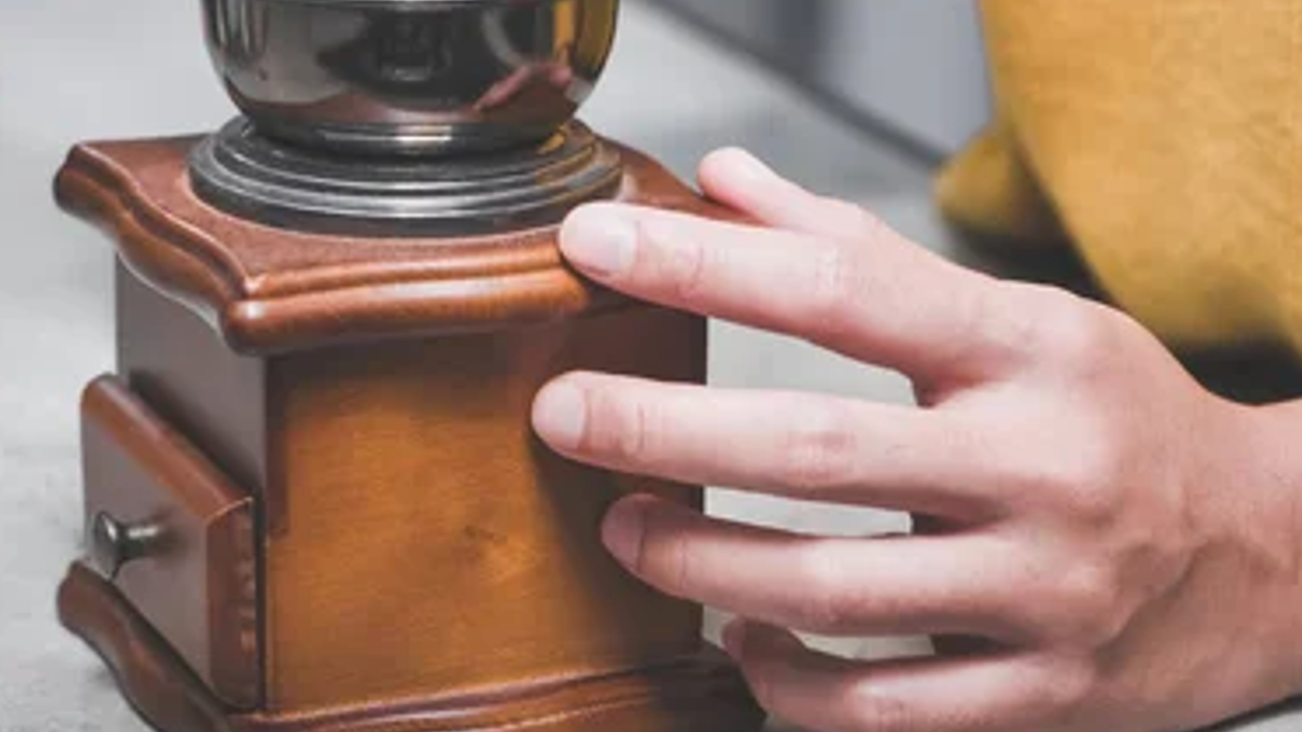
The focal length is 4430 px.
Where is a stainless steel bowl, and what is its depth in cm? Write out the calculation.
Location: (411, 40)
Edge pixels: (204, 26), (614, 26)
Apparent size = 614 - 204 = 410 px
True size ~ 7.0 cm
Distance = focal length * true size / apparent size = 4430 * 7.0 / 410 = 75.6 cm
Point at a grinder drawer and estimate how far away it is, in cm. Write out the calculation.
Location: (173, 537)
Edge pixels: (96, 380), (253, 705)
Apparent size = sqrt((253 - 96)**2 + (705 - 380)**2) = 361 px
True size ~ 6.3 cm
Distance = focal length * true size / apparent size = 4430 * 6.3 / 361 = 77.3 cm
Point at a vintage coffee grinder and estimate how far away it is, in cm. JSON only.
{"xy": [372, 330], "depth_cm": 73.6}
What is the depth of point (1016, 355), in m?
0.734
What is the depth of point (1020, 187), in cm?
102.2
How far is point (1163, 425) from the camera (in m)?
0.743
